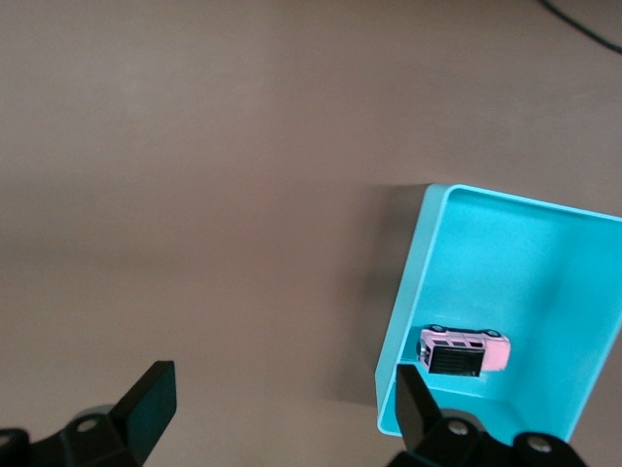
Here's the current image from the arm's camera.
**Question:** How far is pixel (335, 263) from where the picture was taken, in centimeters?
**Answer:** It's 52.6cm away.

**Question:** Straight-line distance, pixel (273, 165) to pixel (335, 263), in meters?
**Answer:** 0.158m or so.

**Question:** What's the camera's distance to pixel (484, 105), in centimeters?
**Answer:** Somewhere near 47.3cm.

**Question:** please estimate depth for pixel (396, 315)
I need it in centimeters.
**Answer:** I'd estimate 51.1cm.

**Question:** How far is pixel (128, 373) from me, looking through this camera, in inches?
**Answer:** Looks like 22.6in.

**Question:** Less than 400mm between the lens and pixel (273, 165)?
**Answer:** nope

